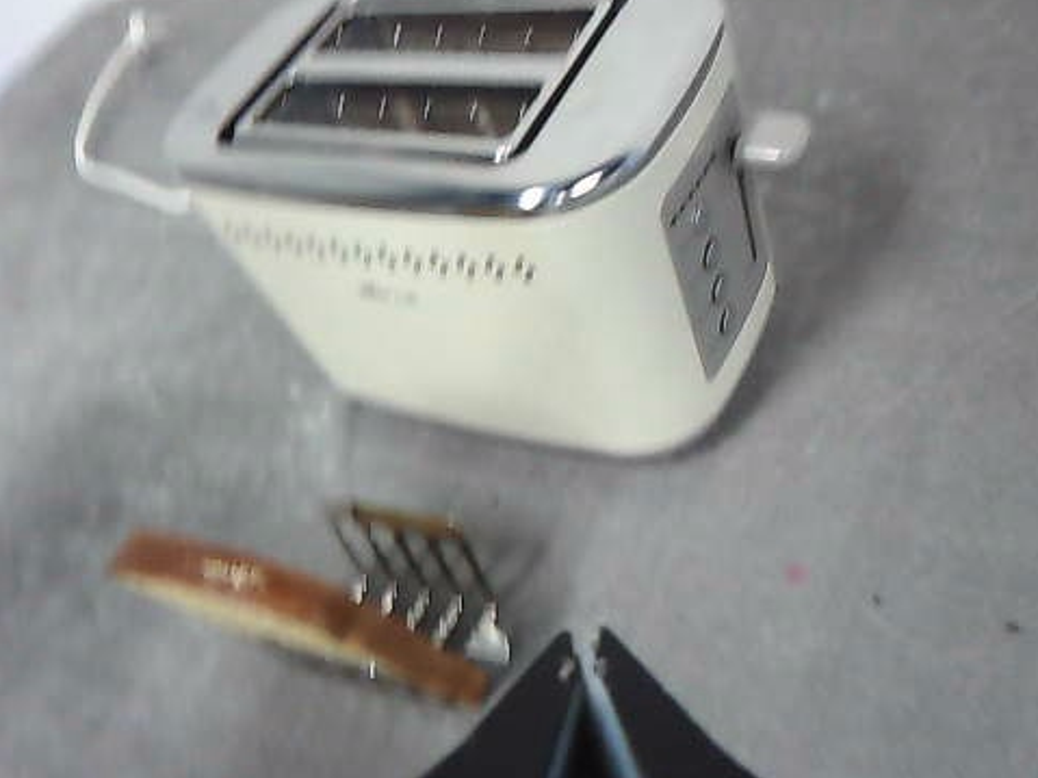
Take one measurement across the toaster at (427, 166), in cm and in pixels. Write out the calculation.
Actual span ≈ 27.6 cm
Edges: (178, 114), (768, 239)
Apparent span = √((768 - 178)² + (239 - 114)²) = 603 px
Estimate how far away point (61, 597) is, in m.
0.548
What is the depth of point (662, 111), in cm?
35.8
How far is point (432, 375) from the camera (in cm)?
47.9
